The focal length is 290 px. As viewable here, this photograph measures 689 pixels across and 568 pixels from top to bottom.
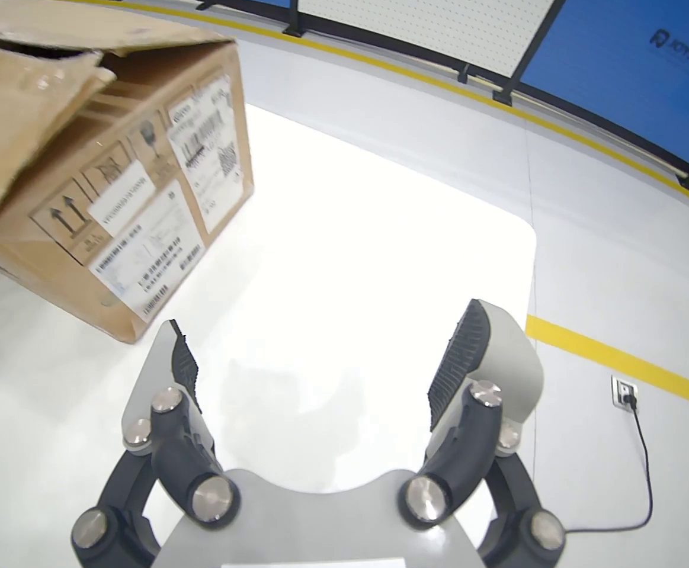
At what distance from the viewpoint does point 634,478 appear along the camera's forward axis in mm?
847

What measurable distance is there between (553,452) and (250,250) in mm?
1067

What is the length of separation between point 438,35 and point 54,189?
2306 millimetres

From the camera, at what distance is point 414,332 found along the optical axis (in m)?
0.309

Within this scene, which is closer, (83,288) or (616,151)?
(83,288)

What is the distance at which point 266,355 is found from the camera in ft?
0.901

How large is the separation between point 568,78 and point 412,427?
2376mm

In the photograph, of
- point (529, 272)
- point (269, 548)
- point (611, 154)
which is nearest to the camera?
point (269, 548)

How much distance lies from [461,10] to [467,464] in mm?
2344

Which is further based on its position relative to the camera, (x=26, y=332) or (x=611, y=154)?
(x=611, y=154)

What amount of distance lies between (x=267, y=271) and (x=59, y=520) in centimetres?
26.9

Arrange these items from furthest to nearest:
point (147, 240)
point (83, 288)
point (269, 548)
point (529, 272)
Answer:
point (529, 272) > point (147, 240) > point (83, 288) > point (269, 548)

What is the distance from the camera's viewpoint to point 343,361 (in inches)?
11.16

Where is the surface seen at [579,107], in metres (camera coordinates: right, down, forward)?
(1.495, -1.121, 1.788)

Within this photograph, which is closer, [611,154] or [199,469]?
[199,469]

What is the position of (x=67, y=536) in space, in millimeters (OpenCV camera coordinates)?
(-214, 194, 190)

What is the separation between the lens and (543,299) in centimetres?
115.0

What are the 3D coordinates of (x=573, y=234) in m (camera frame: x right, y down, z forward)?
(1.096, -0.230, 1.376)

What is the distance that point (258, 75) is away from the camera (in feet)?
5.473

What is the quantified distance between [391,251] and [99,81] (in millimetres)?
295

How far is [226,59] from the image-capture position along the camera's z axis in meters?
0.233

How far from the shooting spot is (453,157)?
5.043 ft

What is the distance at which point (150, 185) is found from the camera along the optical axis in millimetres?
219
